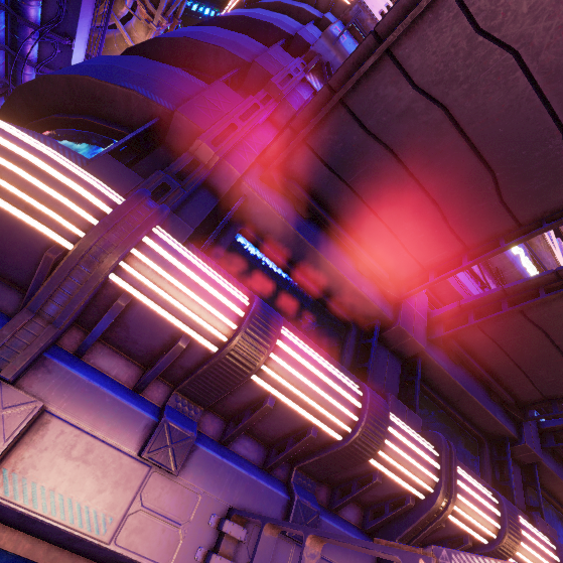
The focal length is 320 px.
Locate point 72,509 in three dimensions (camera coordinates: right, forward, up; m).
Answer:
(-1.70, 2.62, -1.85)

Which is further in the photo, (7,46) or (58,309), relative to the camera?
(7,46)

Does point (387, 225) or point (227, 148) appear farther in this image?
point (387, 225)

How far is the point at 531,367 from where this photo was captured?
24.1 ft

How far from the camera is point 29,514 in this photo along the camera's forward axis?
2468 mm

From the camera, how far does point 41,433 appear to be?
2.68 metres

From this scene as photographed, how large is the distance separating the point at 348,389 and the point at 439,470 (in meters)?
1.84

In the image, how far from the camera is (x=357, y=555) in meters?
4.03

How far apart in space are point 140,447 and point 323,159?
4.90m

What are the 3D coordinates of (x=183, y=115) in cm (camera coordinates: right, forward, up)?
(-146, 482, 248)

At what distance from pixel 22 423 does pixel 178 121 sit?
4266 mm

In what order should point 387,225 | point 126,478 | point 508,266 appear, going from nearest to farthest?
point 126,478 → point 387,225 → point 508,266

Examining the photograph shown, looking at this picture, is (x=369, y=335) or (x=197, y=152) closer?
(x=197, y=152)

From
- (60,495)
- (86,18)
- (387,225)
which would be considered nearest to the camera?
(60,495)

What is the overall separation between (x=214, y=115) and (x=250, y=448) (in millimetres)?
4906

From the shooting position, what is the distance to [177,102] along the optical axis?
5.14 metres

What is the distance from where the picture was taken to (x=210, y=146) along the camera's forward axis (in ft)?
15.7

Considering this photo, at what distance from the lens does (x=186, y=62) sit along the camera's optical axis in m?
7.19

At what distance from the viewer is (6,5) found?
10702 mm

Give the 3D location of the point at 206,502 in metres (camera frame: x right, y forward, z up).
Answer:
(-0.75, 3.24, -2.22)

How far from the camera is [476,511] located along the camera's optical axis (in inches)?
177

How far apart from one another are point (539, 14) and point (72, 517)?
6.74 m

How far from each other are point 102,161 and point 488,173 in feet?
17.6
